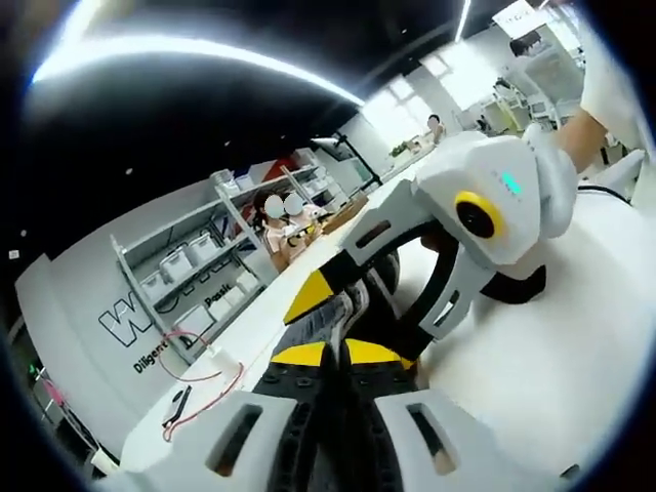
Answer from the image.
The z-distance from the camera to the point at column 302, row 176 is fourteen feet.
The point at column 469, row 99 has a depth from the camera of twelve feet.
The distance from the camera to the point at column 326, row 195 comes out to fifteen feet.
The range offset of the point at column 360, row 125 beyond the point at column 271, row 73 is eleven feet.
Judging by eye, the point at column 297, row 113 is twelve feet from the camera.
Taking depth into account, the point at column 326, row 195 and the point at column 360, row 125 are eight feet apart.
